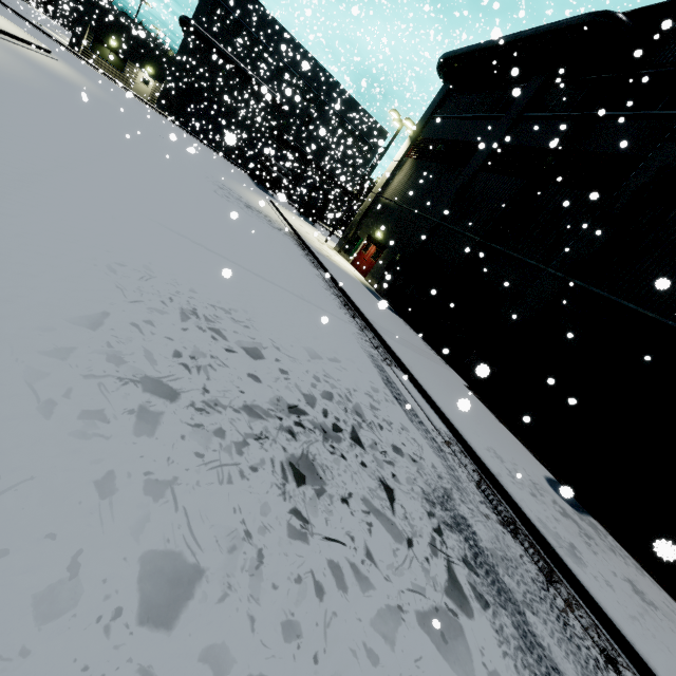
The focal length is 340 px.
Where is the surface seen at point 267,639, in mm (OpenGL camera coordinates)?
(-453, -1946, -2182)

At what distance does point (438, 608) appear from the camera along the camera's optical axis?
3.26 meters

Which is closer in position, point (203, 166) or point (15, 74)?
point (15, 74)

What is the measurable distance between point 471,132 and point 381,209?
673 centimetres

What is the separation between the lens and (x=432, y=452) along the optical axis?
622cm

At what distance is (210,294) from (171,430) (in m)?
3.48

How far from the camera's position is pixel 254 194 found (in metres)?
26.0

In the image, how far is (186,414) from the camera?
335 cm

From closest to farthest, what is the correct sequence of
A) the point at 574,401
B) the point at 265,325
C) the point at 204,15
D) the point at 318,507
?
the point at 318,507 → the point at 265,325 → the point at 574,401 → the point at 204,15

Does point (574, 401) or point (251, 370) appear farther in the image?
point (574, 401)

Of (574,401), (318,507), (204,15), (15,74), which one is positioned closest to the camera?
(318,507)

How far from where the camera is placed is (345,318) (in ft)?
35.5

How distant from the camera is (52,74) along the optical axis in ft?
50.5

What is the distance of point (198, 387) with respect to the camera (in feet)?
12.4

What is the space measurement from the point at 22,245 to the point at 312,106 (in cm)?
4744

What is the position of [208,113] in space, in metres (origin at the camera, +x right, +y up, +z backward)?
(-15.18, 26.33, -39.66)

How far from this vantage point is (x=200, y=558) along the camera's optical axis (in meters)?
2.34

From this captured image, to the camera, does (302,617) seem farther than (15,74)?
No

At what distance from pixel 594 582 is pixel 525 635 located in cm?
247

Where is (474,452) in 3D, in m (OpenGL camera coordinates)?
(2.80, -2.34, -6.91)

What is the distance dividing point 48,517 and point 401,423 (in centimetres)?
541

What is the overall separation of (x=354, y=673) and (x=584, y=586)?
4537 mm

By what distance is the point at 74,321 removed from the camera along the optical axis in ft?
11.4
